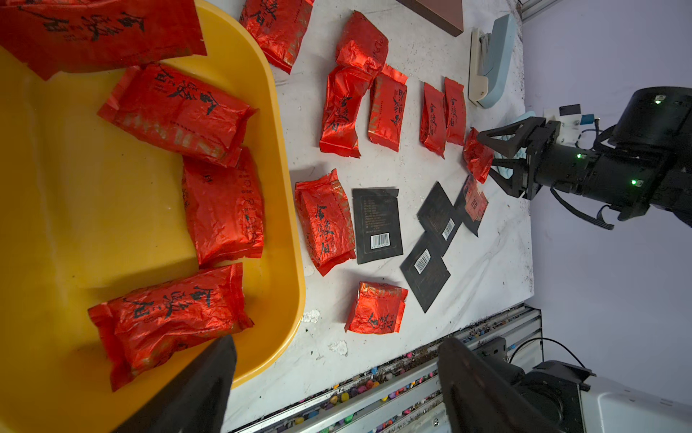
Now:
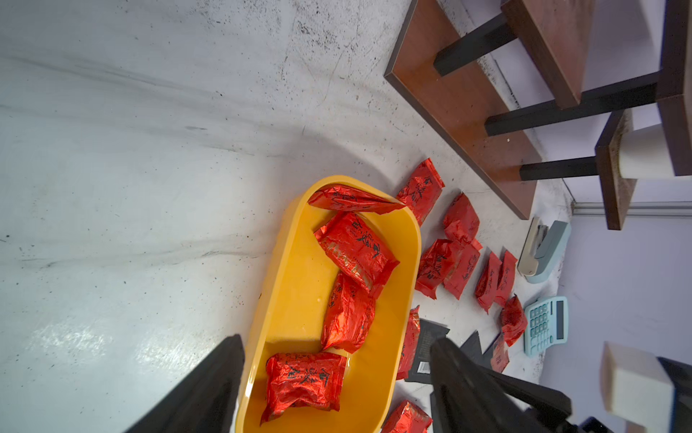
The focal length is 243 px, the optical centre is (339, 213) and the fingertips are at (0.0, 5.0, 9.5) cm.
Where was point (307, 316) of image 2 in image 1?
[157, 234]
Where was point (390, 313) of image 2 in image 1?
[273, 181]
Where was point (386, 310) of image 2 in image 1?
[270, 181]
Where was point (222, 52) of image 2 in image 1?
out of view
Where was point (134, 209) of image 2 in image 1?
out of view
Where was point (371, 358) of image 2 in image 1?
[278, 249]
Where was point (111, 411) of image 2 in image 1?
out of view
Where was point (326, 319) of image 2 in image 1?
[190, 227]
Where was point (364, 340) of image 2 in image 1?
[263, 232]
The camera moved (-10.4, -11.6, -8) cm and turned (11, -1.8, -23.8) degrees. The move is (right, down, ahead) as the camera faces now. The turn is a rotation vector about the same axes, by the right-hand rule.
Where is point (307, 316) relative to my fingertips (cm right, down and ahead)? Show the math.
Match in image 1: (157, 234)
Lens distortion: small
Corrected for the turn = (157, 234) rotated by (-11, 1.8, 23.8) degrees = (165, 206)
Shift in x = 165 - 307 = -142 px
Pixels from centre = 165 - 339 = -174 px
Depth = (focal length * move right - pixels from centre * move ahead) / shift = (243 * (-10.4) - (-174) * (-8)) / (-142) = (-2527.2 - 1392) / (-142) = -3919.2 / (-142) = 27.6 cm
Right of the camera: about -3.6 cm
Down from the camera: about 10.9 cm
From the fingertips = (right, down, depth) - fingertips = (-3.6, 10.9, 27.6) - (0.0, 5.0, 9.5) = (-3.6, 5.9, 18.1) cm
Would closing now pinch that exact spot? no
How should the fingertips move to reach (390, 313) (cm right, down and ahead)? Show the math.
Match in image 1: (273, 181)
Lens distortion: small, but non-square pixels can throw off triangulation
Depth: about 29.1 cm
Right of the camera: about 6.0 cm
Down from the camera: about 11.1 cm
From the fingertips = (right, down, depth) - fingertips = (6.0, 11.1, 29.1) - (0.0, 5.0, 9.5) = (6.0, 6.1, 19.6) cm
Would closing now pinch that exact spot? no
